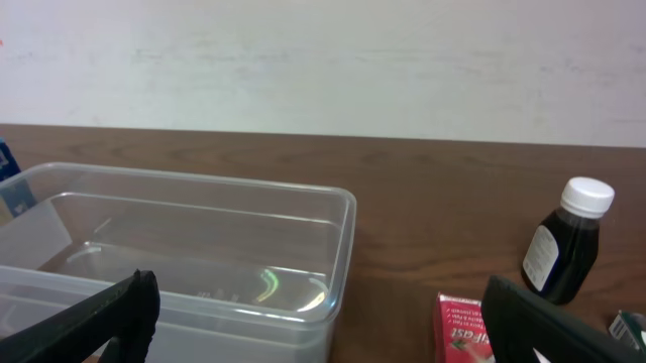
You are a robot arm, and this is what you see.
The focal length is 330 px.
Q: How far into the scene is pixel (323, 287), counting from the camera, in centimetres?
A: 31.0 cm.
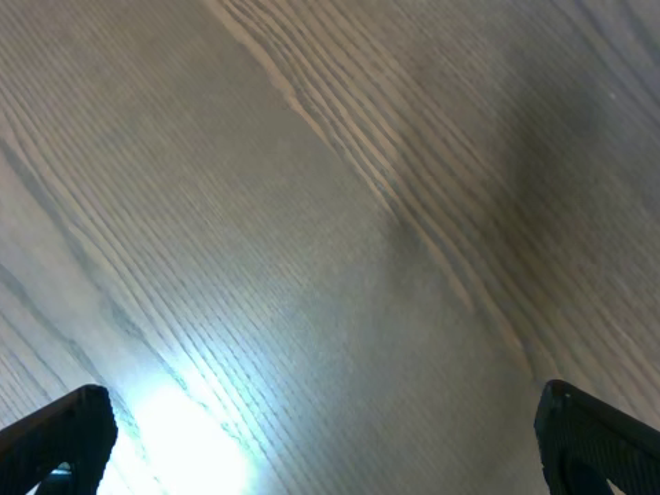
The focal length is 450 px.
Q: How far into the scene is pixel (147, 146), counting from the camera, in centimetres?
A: 32.7 cm.
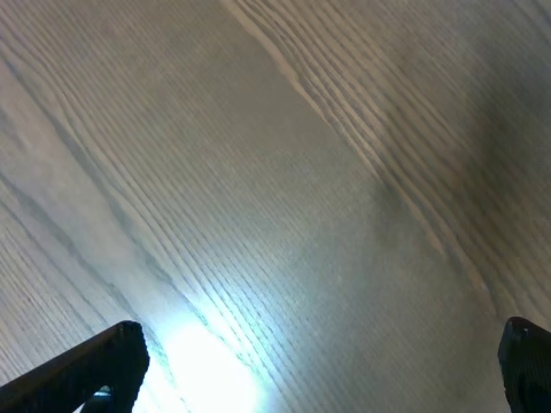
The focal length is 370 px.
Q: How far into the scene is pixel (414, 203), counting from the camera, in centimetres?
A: 30.9 cm.
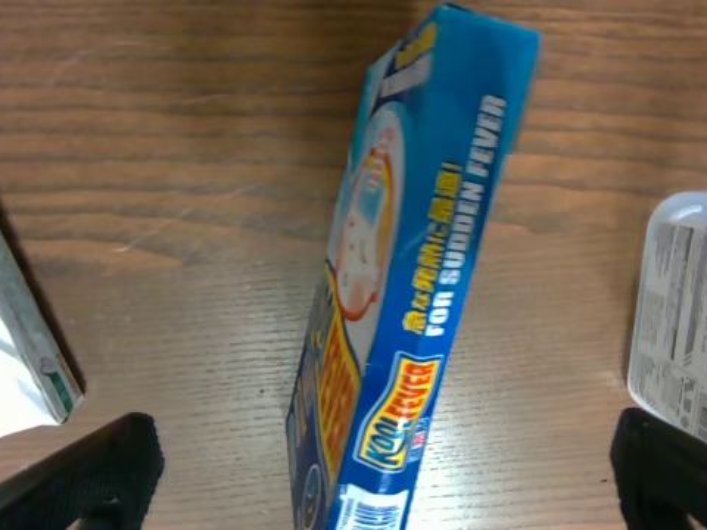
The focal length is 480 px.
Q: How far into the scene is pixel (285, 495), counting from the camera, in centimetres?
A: 24.5 cm.
